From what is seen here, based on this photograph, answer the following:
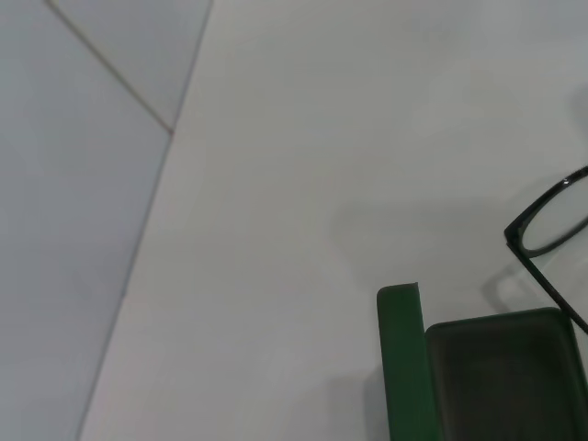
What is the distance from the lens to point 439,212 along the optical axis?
1.062ft

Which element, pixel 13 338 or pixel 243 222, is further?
pixel 243 222

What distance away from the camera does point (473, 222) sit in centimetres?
31.2

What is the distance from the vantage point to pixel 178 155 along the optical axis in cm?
43.3

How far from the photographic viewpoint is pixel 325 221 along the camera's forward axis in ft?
1.155

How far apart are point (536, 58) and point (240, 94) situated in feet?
0.694

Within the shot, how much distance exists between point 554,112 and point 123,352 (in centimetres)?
30.1

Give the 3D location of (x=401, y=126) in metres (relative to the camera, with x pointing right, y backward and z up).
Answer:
(0.074, -0.364, 0.063)

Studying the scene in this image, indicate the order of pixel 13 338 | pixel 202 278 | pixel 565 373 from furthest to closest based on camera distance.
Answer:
pixel 202 278, pixel 13 338, pixel 565 373

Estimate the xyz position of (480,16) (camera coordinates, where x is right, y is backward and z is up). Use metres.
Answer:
(0.130, -0.383, 0.141)

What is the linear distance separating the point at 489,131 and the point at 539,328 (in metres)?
0.129

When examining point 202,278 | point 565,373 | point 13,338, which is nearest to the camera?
point 565,373

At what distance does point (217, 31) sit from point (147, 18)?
8.3 centimetres

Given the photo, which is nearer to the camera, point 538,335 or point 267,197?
point 538,335

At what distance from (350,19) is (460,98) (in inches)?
4.93

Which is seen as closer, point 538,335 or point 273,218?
point 538,335

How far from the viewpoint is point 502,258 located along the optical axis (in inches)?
11.68

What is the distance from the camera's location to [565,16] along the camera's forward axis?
35.5cm

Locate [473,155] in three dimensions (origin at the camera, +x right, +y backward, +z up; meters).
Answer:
(0.110, -0.333, 0.040)

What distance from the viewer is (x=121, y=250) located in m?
0.382

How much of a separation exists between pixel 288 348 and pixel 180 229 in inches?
5.04

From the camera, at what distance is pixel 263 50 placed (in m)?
0.456

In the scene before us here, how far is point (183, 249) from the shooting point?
387 millimetres
